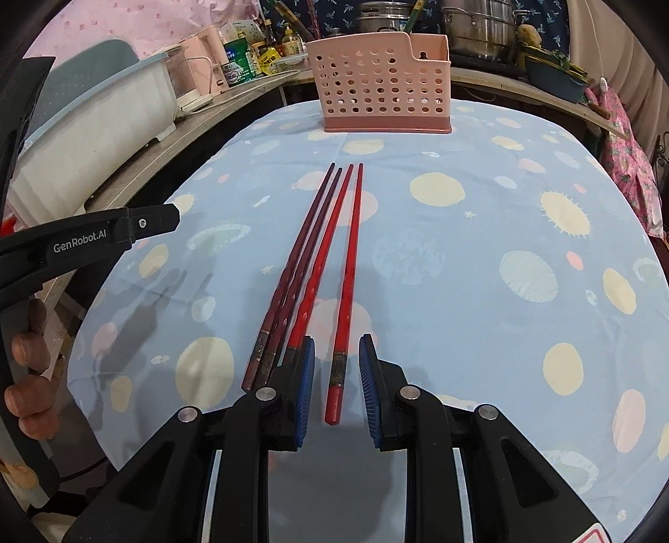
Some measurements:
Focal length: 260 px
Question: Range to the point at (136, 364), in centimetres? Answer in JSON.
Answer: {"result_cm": 16.0}

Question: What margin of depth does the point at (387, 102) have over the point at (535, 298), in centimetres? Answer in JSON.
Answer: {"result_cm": 14.1}

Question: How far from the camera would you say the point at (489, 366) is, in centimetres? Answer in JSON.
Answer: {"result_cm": 12.1}

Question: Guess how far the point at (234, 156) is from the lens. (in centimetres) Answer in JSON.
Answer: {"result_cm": 35.4}

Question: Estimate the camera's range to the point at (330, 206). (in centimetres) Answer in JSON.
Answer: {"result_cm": 22.4}

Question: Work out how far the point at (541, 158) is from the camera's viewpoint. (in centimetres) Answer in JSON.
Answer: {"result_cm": 23.0}

